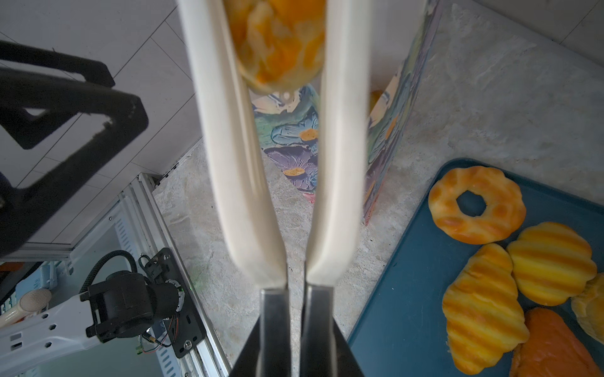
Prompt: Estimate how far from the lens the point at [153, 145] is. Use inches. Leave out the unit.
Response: 20.3

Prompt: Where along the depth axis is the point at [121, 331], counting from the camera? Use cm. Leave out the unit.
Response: 30.2

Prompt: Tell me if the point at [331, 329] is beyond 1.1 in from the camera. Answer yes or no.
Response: yes

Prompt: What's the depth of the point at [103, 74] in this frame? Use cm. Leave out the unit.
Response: 15.7

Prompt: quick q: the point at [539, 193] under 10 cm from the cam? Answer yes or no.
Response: no

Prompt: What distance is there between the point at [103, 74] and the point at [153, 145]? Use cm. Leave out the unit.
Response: 41.1

